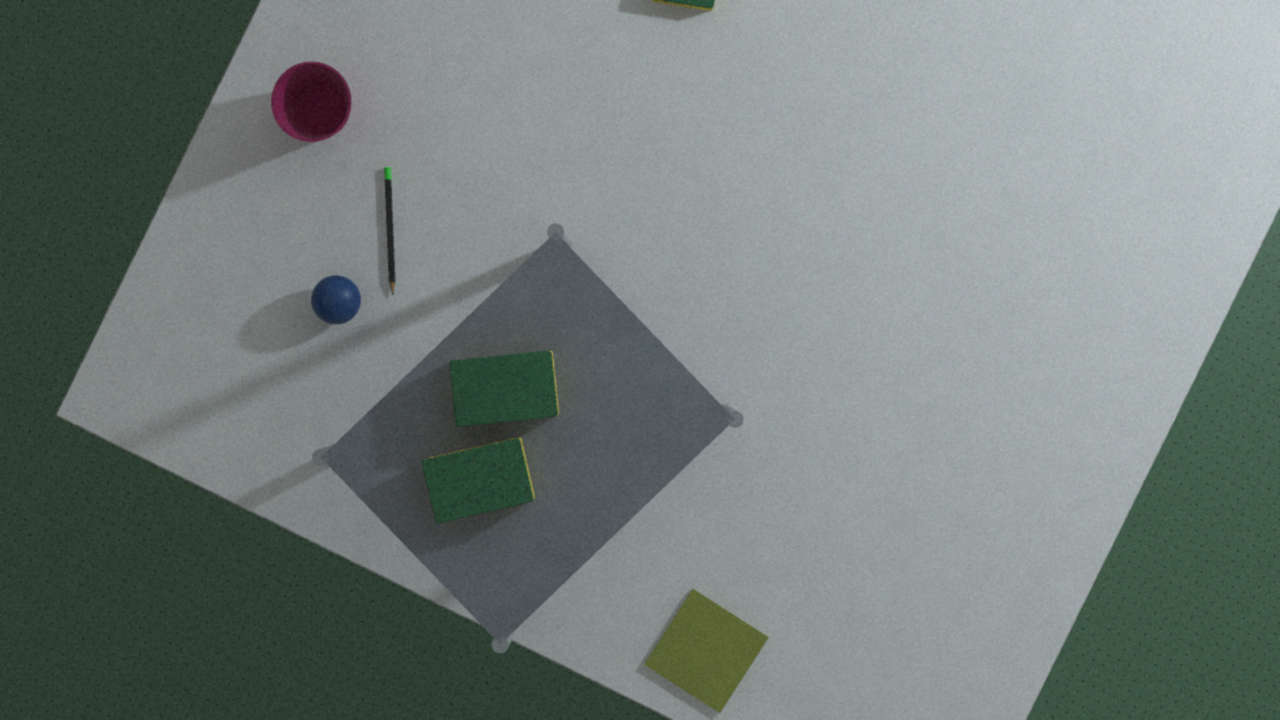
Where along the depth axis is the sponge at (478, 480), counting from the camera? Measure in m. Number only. 2.33
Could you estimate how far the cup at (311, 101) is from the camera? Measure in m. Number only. 2.64
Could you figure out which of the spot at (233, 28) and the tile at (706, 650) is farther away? spot at (233, 28)
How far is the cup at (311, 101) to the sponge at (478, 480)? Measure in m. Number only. 0.57
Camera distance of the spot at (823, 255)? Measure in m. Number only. 2.65
